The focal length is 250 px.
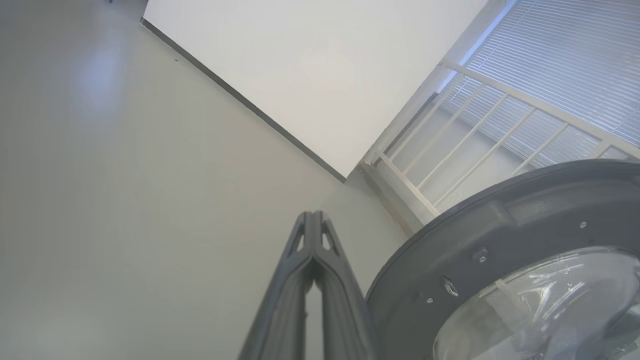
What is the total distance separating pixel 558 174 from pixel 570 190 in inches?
0.70

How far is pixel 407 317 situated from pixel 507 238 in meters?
0.134

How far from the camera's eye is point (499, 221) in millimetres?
229

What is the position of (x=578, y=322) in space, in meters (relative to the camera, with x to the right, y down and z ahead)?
(0.265, 0.155, 0.233)

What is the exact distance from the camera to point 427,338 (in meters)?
0.279

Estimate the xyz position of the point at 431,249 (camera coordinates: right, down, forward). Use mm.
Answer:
(115, 80, 253)

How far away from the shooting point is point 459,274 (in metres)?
0.245

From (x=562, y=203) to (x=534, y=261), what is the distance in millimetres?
62

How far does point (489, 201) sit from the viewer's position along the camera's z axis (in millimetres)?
237

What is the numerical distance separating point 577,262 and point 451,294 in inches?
5.00

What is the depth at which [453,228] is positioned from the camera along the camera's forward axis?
0.246 metres

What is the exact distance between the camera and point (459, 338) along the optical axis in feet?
0.890

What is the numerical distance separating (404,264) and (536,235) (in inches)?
5.00

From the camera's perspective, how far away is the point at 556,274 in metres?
0.236

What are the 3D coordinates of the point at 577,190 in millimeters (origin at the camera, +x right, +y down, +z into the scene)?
(241, 16, 220)

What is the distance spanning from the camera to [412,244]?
26.6 cm

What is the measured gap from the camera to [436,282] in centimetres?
25.1
